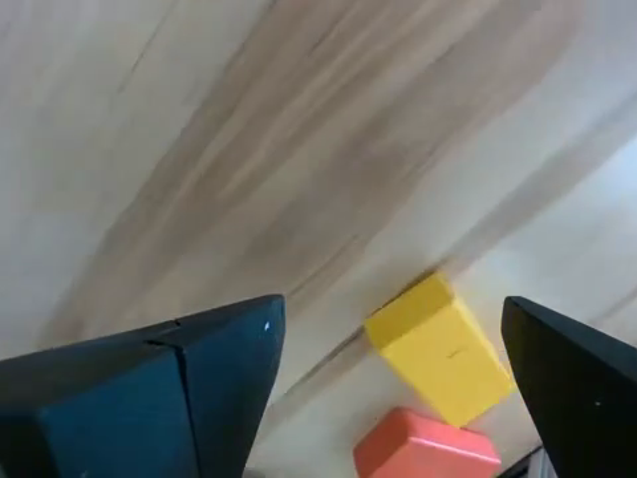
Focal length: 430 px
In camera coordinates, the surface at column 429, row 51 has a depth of 10.4 cm.
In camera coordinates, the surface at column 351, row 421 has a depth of 17.6 cm.
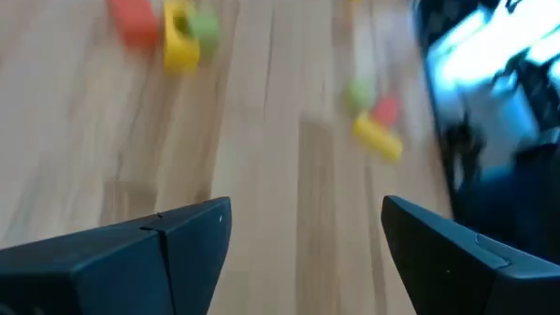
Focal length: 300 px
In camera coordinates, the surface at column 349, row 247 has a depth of 31.4 cm.
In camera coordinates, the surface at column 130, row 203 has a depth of 24.1 cm.
